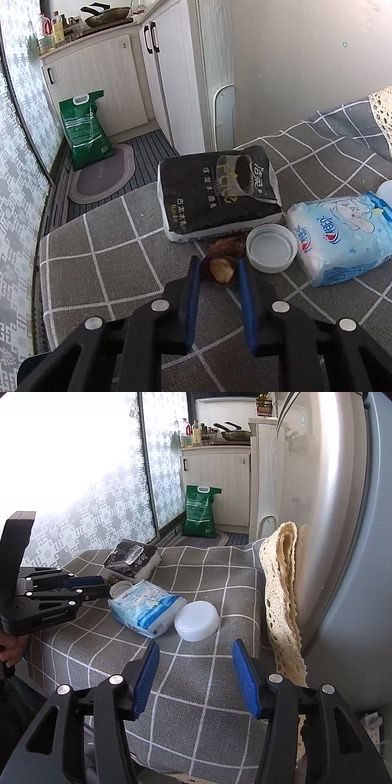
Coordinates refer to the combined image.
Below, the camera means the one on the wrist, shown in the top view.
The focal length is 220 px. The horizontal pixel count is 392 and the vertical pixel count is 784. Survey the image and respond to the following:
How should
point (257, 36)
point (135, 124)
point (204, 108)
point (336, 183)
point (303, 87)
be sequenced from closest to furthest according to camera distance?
1. point (336, 183)
2. point (303, 87)
3. point (257, 36)
4. point (204, 108)
5. point (135, 124)

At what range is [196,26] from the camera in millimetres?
388

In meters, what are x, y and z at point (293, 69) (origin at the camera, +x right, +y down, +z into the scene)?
(0.136, -0.187, 0.265)

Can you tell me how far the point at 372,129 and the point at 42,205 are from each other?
968 millimetres

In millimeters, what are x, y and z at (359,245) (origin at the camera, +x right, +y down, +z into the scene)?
(87, 26, 95)

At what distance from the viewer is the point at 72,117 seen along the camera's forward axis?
1.07 meters

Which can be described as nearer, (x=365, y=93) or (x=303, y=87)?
(x=365, y=93)

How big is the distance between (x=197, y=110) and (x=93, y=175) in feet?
2.59

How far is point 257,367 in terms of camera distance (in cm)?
7.7

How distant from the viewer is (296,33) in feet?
0.74

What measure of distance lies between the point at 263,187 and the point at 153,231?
0.08 meters

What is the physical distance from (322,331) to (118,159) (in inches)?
48.97

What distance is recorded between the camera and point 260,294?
8.4 centimetres

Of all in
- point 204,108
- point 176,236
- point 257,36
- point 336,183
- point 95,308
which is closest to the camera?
point 95,308

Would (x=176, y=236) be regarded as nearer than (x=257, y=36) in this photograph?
Yes

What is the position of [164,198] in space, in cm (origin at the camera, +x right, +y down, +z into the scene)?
(-1.9, 0.1, 13.4)

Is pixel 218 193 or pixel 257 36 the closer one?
pixel 218 193

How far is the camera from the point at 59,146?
1193 mm

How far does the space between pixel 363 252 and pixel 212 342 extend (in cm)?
9.2

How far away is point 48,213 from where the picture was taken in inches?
29.24

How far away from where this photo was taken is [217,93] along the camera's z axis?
49.1 cm

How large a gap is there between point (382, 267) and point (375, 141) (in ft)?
0.47

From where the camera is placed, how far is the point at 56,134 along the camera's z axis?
3.840ft
